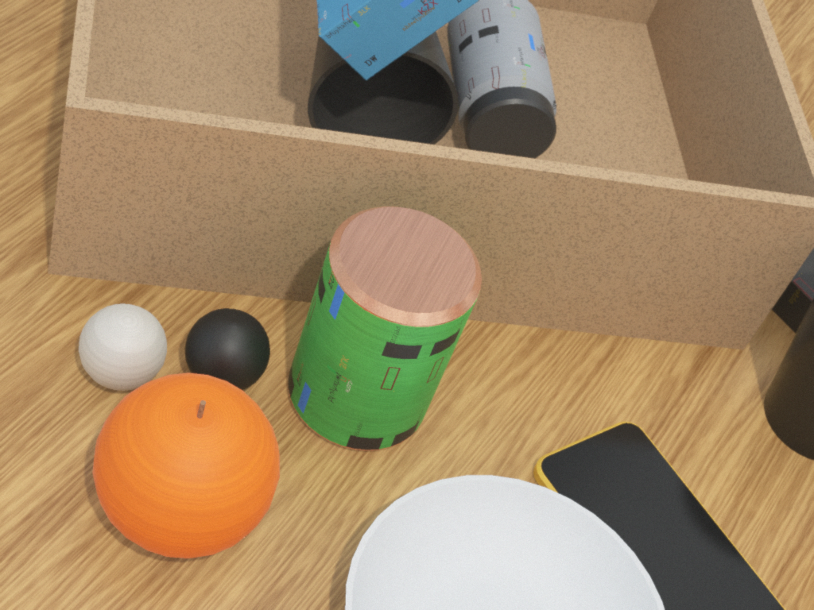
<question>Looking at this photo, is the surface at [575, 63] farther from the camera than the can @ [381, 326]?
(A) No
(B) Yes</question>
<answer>B</answer>
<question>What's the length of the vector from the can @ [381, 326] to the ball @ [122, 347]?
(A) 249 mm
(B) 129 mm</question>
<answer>B</answer>
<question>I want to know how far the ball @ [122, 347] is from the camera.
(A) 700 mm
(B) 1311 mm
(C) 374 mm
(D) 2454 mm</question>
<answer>A</answer>
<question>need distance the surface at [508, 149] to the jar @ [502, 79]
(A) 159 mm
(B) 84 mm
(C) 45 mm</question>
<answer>C</answer>
